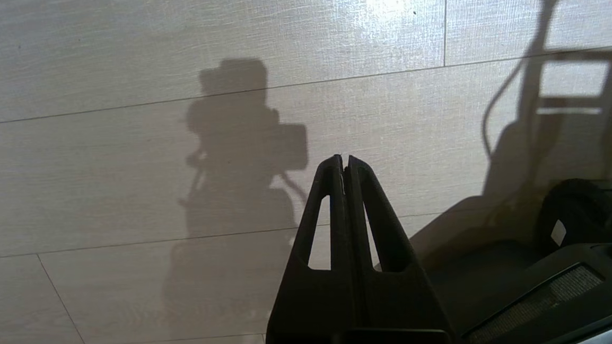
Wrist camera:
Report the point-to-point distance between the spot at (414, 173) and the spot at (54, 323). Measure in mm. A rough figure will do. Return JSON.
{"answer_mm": 643}
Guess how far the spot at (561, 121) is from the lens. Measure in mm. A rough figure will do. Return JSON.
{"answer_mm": 424}
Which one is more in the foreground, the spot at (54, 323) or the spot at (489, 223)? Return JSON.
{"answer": "spot at (489, 223)"}
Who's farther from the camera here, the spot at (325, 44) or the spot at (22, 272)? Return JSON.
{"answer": "spot at (22, 272)"}
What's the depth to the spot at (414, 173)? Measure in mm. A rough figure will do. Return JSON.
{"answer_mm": 457}
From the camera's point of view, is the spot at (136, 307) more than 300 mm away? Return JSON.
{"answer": true}
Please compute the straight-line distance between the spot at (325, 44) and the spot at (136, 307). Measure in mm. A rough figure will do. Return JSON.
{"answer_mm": 504}
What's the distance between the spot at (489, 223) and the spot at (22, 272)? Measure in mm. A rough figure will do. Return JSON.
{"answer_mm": 720}
